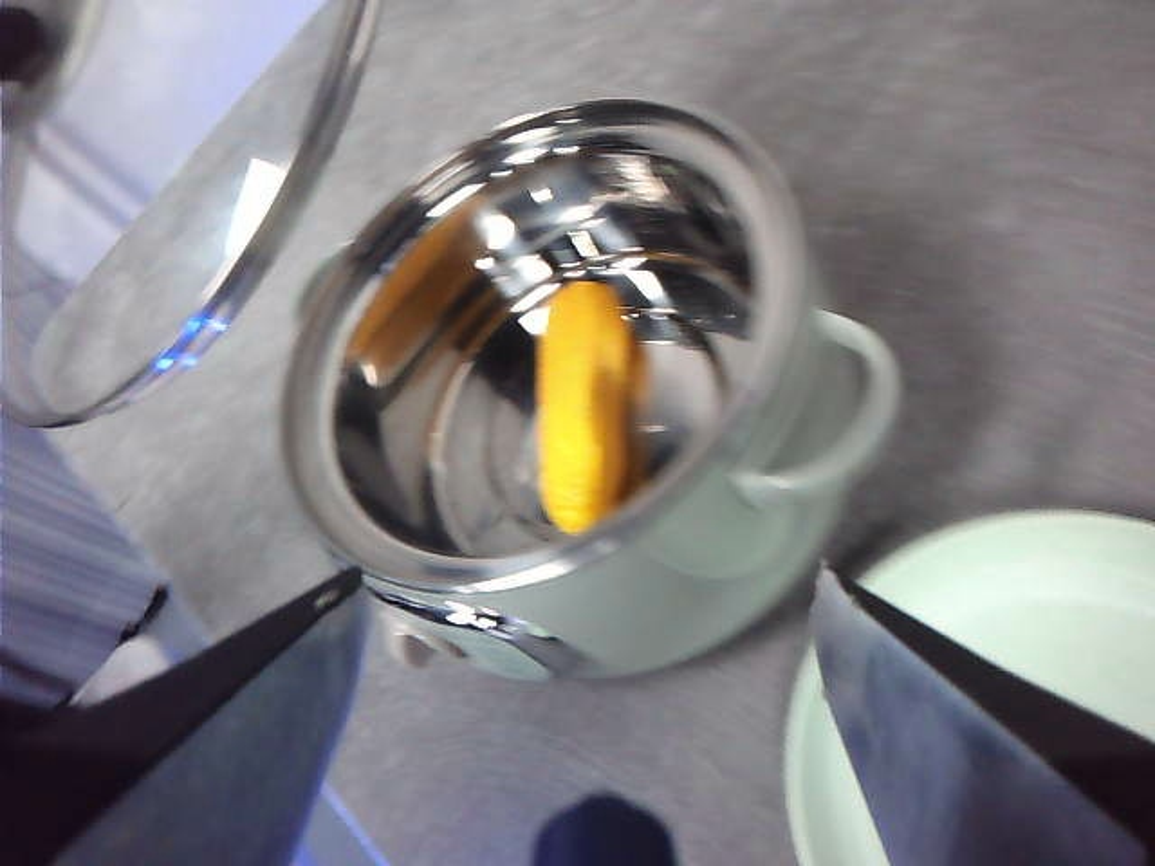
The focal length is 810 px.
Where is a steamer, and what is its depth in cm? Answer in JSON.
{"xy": [596, 543], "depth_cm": 27.4}
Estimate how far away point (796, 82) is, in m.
0.531
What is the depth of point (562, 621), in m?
0.301
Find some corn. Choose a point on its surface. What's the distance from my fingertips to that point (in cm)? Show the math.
Where the fingertips would meet: at (591, 587), depth ≈ 13.4 cm
Corn: at (587, 403), depth ≈ 36.5 cm
Ahead = object depth - fingertip depth = 36.5 - 13.4 = 23.1 cm
Right of the fingertips ≈ -0.2 cm
Down from the fingertips ≈ -3.8 cm
Total distance = sqrt(ahead^2 + right^2 + down^2) = sqrt(23.1^2 + (-0.2)^2 + (-3.8)^2) = 23.4 cm
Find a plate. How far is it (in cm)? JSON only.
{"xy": [1056, 605], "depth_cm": 32.1}
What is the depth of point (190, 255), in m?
0.780
